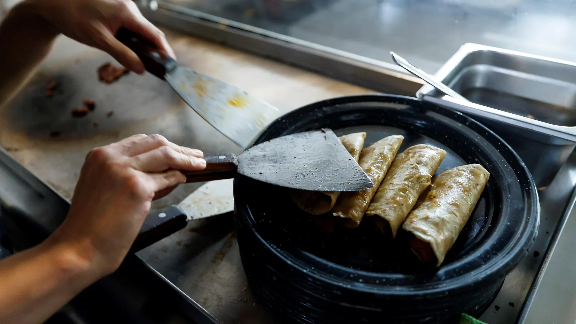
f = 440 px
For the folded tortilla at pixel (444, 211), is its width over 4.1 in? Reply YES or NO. NO
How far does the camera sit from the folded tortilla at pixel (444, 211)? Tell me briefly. 15.9 in from the camera.
